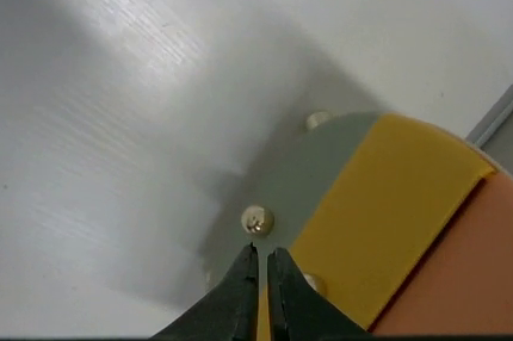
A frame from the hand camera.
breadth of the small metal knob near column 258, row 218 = 2 centimetres
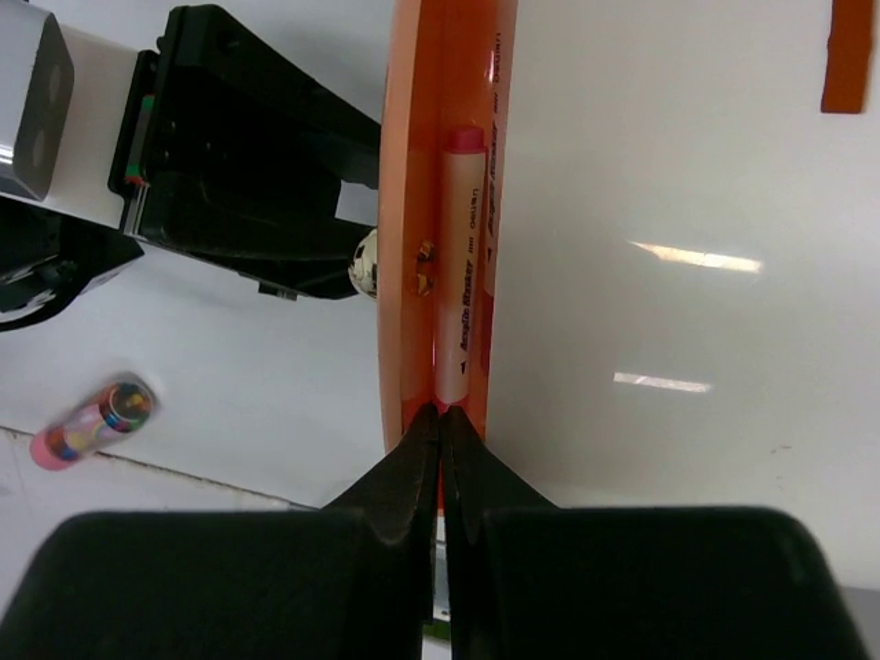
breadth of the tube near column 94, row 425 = 4 centimetres
